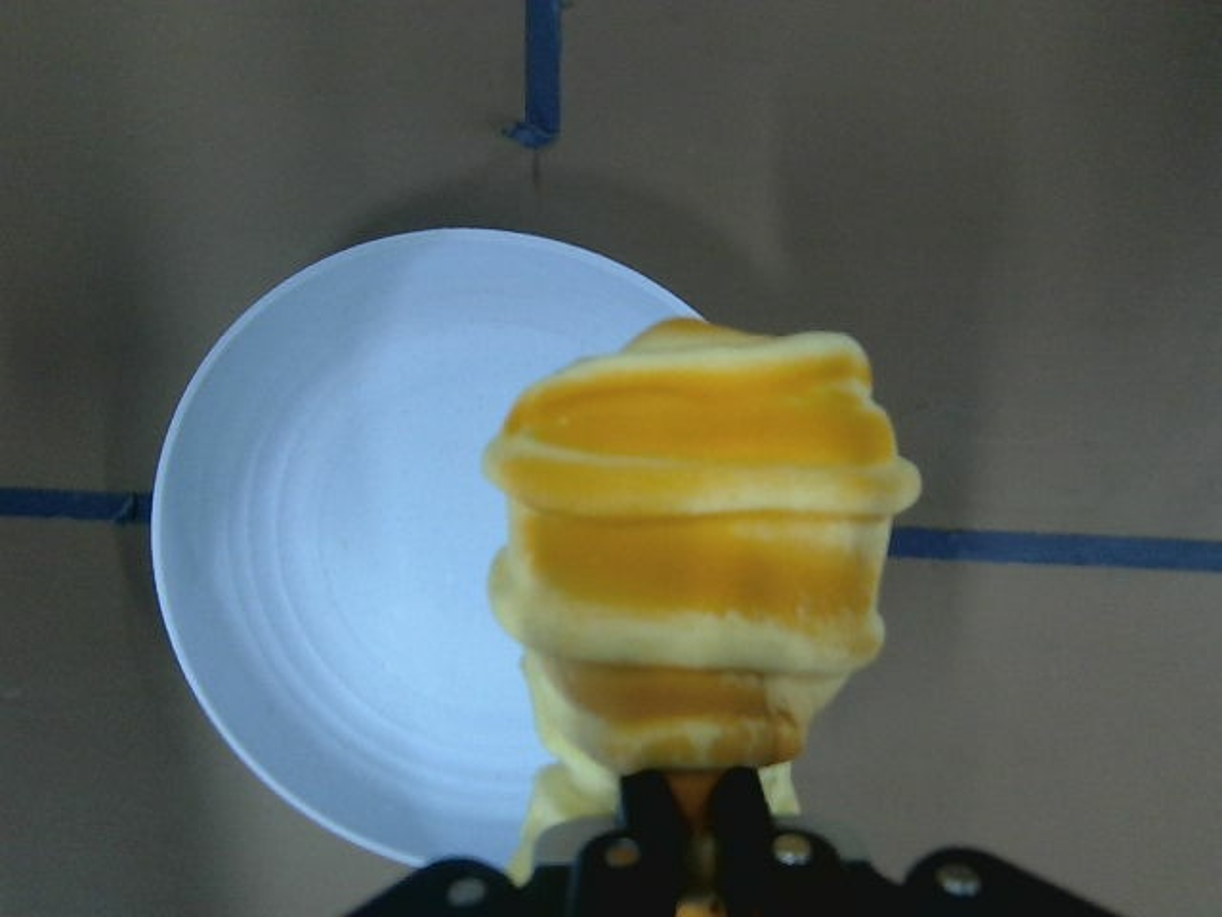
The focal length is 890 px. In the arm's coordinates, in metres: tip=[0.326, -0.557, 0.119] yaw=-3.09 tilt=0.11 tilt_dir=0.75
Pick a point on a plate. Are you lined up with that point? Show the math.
Plate: at (329, 516)
Spot straight below the gripper: (685, 567)
Offset right in the picture ~ -0.113 m
Offset up in the picture ~ 0.018 m
Picture right, in the arm's axes = (cos(yaw), sin(yaw)) = (cos(-3.09), sin(-3.09)) = (-0.999, -0.052)
Picture up, in the arm's axes = (-sin(yaw), cos(yaw)) = (0.052, -0.999)
Move = offset right * picture right + offset up * picture up = -0.113 * (-0.999, -0.052) + 0.018 * (0.052, -0.999) = (0.114, -0.012) m
Goal = tip + move = (0.326, -0.557) + (0.114, -0.012) = (0.440, -0.569) m
Length of the move = sqrt(0.114**2 + (-0.012)**2) = 0.115 m
Lined up (within 0.02 m)? 0.115 >= 0.02, so no
